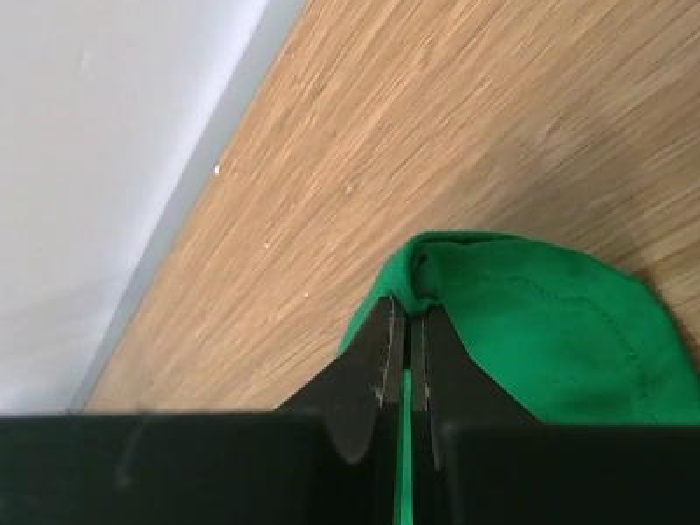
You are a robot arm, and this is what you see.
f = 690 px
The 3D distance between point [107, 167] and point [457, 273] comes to 11.2 inches.
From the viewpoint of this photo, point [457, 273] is 6.8 inches away.
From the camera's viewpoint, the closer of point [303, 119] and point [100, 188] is point [303, 119].
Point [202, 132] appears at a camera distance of 15.3 inches.
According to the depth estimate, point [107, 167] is 15.7 inches from the camera.
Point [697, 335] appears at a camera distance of 6.1 inches.
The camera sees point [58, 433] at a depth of 1.4 inches.
